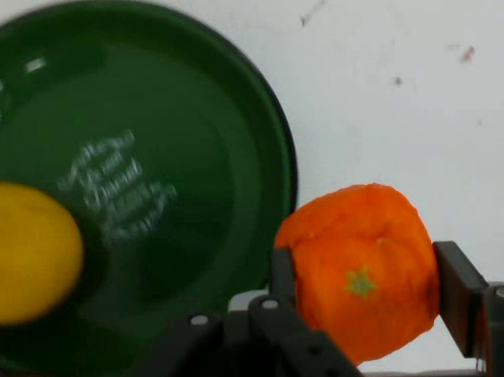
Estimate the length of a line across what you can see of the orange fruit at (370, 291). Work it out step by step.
True size: about 5.5 cm
Opposite edges: (334, 192), (393, 352)
Size in pixels = sqrt((393 - 334)^2 + (352 - 192)^2) = 171 px
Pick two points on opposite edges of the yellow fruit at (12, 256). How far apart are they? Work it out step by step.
True size: about 7.6 cm
Opposite edges: (12, 184), (12, 324)
Size in pixels = 324 - 184 = 140 px
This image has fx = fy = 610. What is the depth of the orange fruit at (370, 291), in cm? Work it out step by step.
Depth = focal length * true size / size in pixels = 610 * 5.5 / 171 = 19.6 cm
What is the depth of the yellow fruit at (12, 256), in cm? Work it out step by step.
Depth = focal length * true size / size in pixels = 610 * 7.6 / 140 = 33.1 cm
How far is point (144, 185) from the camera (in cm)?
38.1
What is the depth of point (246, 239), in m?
0.369
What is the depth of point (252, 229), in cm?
36.9
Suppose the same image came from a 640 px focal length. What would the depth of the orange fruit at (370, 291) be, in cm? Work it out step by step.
Depth = focal length * true size / size in pixels = 640 * 5.5 / 171 = 20.6 cm
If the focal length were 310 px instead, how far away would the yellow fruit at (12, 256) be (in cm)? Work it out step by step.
Depth = focal length * true size / size in pixels = 310 * 7.6 / 140 = 16.8 cm
